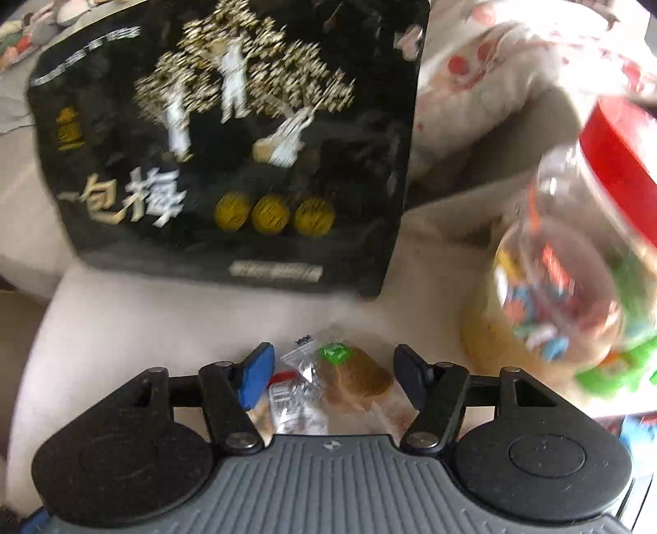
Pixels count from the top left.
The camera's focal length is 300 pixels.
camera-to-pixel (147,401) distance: 6.7 centimetres
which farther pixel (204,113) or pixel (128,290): pixel (128,290)
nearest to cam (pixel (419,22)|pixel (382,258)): pixel (419,22)
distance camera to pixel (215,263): 16.0 centimetres
